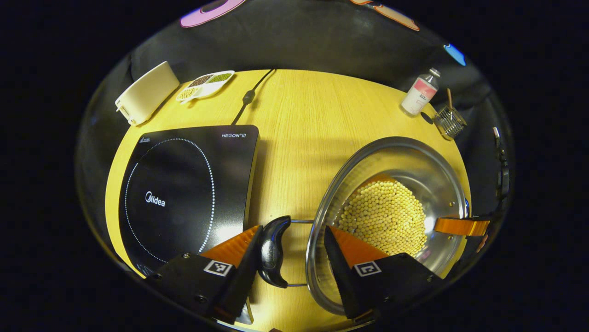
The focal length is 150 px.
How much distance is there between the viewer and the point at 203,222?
0.382 feet

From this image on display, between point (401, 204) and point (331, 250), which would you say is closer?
point (331, 250)

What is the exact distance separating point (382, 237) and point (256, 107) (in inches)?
11.79

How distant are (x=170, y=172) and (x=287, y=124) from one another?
18.9 centimetres

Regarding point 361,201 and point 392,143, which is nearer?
point 392,143

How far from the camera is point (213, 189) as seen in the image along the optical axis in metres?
0.13

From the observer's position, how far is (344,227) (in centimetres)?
14.5

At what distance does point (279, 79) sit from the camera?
284 mm

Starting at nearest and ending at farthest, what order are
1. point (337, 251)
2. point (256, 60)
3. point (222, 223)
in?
point (337, 251), point (222, 223), point (256, 60)

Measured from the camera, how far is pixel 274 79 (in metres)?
0.28

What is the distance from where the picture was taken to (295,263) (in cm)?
14.2

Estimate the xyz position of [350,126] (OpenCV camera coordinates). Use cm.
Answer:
(9.5, -8.5, 23.1)

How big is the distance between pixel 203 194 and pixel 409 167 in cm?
24.6

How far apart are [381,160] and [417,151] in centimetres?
5.2

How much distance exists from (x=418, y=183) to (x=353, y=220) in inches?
4.62

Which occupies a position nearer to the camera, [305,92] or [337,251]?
[337,251]

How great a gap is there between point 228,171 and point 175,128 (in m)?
0.22

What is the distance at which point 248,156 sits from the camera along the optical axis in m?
0.15

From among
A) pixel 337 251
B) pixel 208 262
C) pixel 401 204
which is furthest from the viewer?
pixel 401 204

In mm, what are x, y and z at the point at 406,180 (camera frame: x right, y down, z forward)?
(154, 18, 161)

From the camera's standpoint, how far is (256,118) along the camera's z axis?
22.7cm

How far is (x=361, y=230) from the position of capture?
0.14m

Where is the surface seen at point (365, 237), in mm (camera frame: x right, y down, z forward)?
(80, 87, 138)
